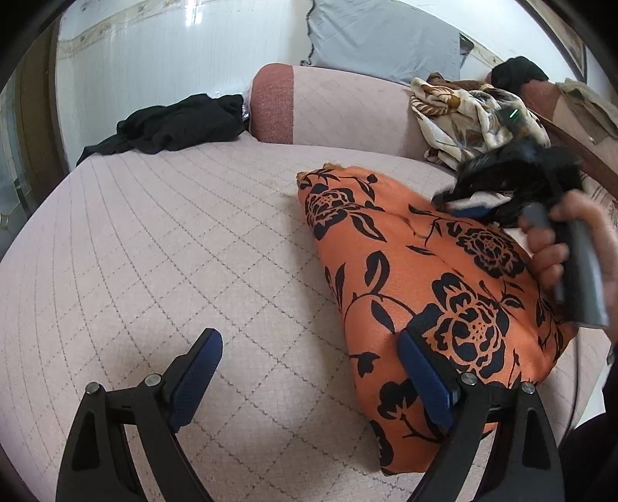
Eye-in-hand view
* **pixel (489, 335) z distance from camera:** 0.093 m
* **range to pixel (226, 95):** 0.410 m
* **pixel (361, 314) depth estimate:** 0.113 m
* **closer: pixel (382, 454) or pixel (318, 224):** pixel (382, 454)
